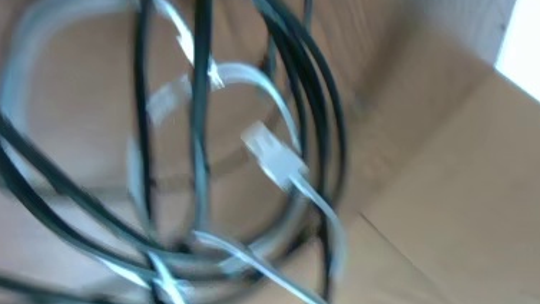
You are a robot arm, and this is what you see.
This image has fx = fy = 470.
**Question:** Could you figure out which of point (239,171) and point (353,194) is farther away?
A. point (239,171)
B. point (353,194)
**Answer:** B

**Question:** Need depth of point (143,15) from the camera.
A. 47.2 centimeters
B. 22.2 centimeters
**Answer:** B

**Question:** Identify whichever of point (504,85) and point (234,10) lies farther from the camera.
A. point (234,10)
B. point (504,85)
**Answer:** B

